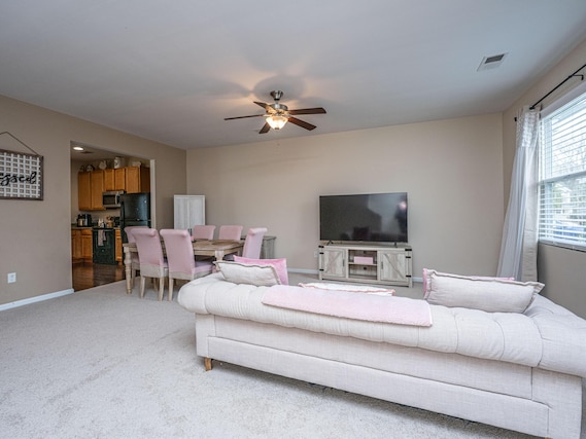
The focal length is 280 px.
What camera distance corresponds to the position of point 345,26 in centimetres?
221

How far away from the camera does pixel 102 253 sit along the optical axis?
6216 millimetres

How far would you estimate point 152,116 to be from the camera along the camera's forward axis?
4.03 metres

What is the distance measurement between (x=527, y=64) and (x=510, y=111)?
4.23ft

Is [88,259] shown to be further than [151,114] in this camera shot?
Yes

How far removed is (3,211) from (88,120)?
1.74m

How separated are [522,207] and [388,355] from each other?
9.53ft

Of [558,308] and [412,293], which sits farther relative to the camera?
[412,293]

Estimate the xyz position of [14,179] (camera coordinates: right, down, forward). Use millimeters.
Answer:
(-3460, -499, 3297)

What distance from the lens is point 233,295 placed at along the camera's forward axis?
179cm

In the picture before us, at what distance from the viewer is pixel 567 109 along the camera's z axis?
9.19 feet

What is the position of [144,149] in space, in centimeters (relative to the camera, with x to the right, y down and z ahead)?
(-282, -133, 513)

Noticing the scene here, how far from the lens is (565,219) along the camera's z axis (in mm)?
2851

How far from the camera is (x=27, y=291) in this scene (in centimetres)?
344

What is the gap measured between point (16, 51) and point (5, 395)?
2.78m

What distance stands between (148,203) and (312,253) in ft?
11.1

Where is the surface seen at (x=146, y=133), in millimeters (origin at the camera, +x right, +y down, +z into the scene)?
(-2623, -1545, 4846)

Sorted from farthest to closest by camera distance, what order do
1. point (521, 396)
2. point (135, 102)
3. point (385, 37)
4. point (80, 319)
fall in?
point (135, 102) → point (80, 319) → point (385, 37) → point (521, 396)

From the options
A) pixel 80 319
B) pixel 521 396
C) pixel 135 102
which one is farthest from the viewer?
pixel 135 102

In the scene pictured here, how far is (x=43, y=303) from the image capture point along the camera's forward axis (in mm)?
3435

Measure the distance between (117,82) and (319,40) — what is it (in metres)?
2.24

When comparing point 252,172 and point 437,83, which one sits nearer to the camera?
point 437,83

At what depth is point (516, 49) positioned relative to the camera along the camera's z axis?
8.58 ft
